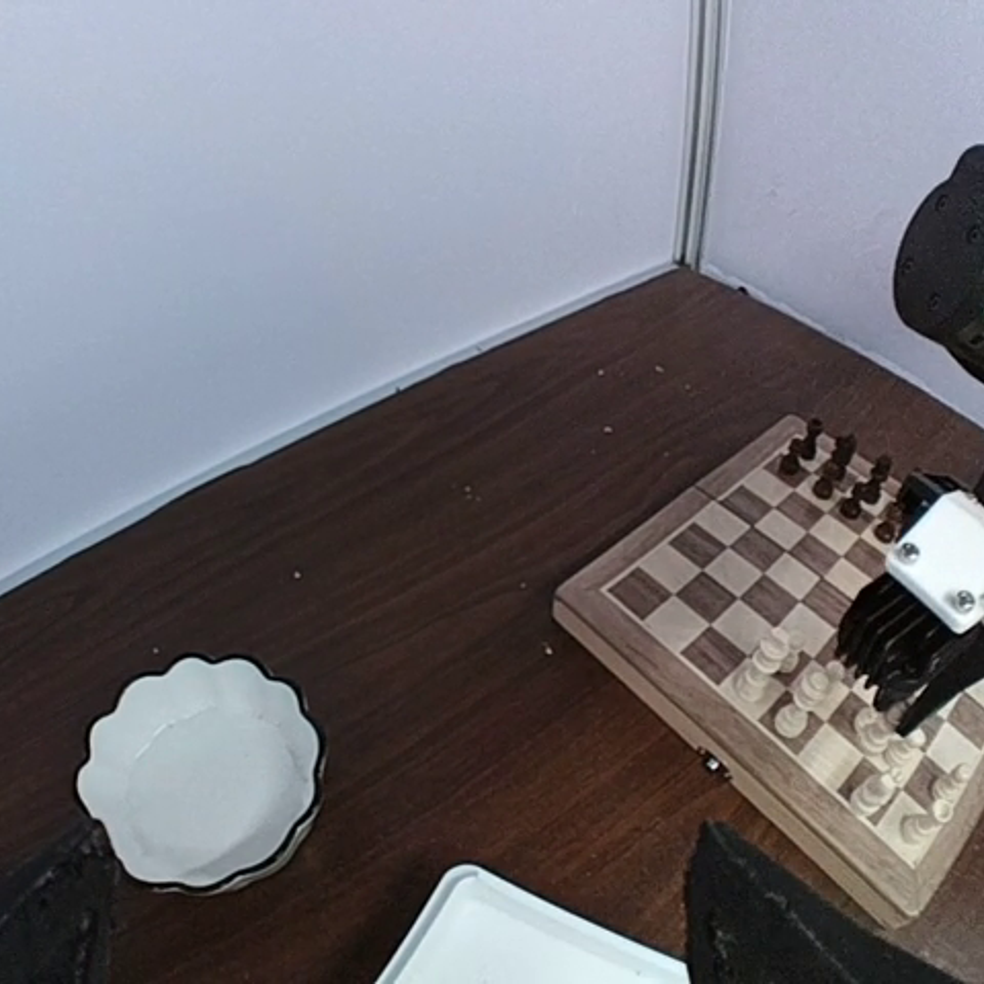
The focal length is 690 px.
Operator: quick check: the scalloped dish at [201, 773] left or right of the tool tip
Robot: Left
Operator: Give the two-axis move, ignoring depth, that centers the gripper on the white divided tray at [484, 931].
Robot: Right: 4.1 cm and down: 21.9 cm
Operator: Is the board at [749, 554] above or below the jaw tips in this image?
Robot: Above
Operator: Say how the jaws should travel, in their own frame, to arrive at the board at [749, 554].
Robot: Right: 22.8 cm, down: 10.8 cm and forward: 30.4 cm
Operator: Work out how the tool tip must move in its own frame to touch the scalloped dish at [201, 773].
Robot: Left: 11.4 cm, down: 19.9 cm and forward: 20.7 cm
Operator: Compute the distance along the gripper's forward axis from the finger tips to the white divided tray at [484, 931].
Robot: 12.0 cm
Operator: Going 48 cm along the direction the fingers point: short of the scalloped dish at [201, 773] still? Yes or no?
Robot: No
